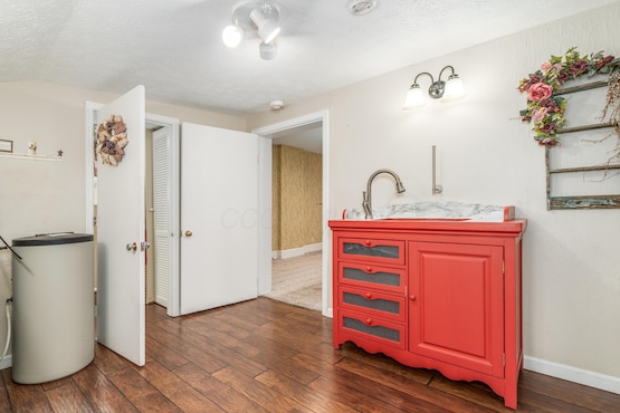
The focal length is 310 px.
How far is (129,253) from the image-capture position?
7.16 feet

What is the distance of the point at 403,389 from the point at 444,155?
1.69 metres

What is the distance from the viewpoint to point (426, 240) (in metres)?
2.02

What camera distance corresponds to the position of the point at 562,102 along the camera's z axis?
6.72 ft

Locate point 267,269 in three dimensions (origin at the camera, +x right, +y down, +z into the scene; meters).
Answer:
(-0.57, 0.83, 4.02)

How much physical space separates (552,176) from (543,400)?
4.40ft

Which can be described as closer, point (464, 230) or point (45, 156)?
point (464, 230)

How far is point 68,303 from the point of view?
1.97 m

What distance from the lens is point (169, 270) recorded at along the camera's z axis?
3206 millimetres

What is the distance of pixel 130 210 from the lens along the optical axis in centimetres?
218

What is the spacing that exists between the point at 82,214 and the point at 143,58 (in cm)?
138

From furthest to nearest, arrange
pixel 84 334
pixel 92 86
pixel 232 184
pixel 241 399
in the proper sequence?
pixel 232 184
pixel 92 86
pixel 84 334
pixel 241 399

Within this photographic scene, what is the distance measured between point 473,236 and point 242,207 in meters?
2.52

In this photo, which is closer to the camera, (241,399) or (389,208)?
(241,399)

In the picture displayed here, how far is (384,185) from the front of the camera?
280cm

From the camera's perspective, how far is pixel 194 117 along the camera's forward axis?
11.5 feet

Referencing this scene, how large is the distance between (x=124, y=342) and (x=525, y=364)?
9.39 ft

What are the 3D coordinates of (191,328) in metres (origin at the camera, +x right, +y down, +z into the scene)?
(-1.12, 1.15, 2.80)

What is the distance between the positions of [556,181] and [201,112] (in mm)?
3342

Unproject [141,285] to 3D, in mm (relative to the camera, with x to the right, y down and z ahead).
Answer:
(-1205, 561, 2111)

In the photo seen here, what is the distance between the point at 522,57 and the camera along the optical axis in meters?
2.21

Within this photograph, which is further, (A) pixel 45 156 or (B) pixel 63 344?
(A) pixel 45 156

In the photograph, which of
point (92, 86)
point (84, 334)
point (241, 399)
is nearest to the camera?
point (241, 399)
